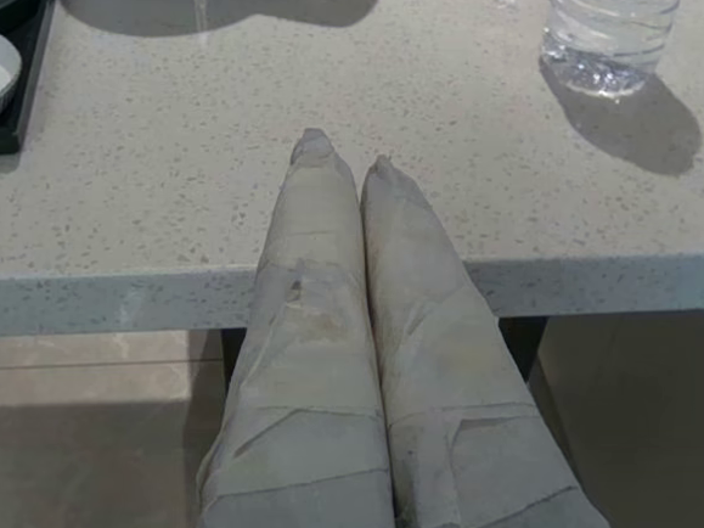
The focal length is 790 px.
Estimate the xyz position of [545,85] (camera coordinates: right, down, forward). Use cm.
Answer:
(10.8, -9.9, 44.3)

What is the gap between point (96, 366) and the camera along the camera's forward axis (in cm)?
134.6

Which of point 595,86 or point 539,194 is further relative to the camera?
point 595,86

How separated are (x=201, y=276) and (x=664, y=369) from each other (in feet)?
2.19

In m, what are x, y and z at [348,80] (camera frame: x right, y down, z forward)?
(-0.001, -0.102, 0.437)

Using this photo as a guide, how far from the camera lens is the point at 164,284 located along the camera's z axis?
332mm

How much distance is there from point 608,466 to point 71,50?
83.3 cm

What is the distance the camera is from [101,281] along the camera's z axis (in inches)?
12.86

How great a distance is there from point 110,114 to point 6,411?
1032 millimetres

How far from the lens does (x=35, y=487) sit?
47.00 inches

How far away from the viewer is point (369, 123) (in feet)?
1.35

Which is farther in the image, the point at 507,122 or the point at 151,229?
the point at 507,122

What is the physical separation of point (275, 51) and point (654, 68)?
212 millimetres

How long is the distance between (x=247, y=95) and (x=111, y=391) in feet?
3.30

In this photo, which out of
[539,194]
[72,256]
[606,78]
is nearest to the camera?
[72,256]

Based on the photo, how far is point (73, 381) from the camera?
132.4 centimetres

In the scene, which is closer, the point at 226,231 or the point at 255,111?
the point at 226,231

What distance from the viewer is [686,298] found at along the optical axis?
14.97 inches

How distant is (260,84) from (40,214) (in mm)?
143

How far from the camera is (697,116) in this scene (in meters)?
0.43

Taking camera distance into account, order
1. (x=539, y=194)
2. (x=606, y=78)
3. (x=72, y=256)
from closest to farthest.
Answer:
(x=72, y=256)
(x=539, y=194)
(x=606, y=78)

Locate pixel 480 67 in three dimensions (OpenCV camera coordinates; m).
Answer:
(0.074, -0.112, 0.451)

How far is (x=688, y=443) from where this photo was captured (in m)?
0.82
